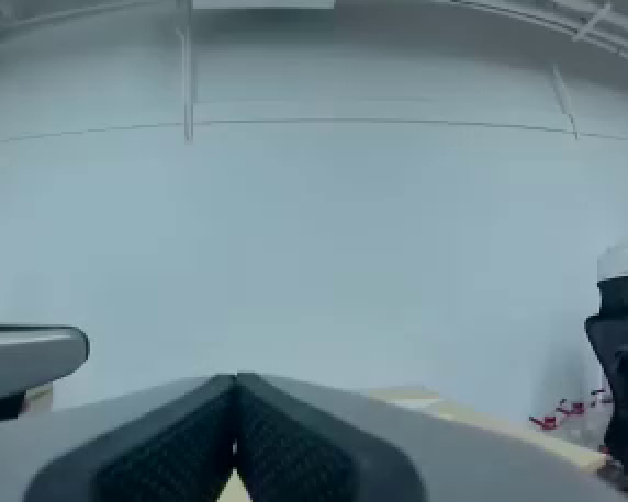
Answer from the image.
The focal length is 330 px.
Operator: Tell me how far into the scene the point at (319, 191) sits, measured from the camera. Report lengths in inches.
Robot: 65 inches.
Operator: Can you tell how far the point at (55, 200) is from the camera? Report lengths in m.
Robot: 1.40 meters.
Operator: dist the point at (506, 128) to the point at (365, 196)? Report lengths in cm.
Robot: 108 centimeters.
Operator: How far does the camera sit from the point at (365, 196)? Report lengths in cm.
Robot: 169 centimeters.
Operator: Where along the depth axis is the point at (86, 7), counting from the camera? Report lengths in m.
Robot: 1.47 meters.
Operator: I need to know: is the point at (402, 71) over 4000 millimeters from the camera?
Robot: No.
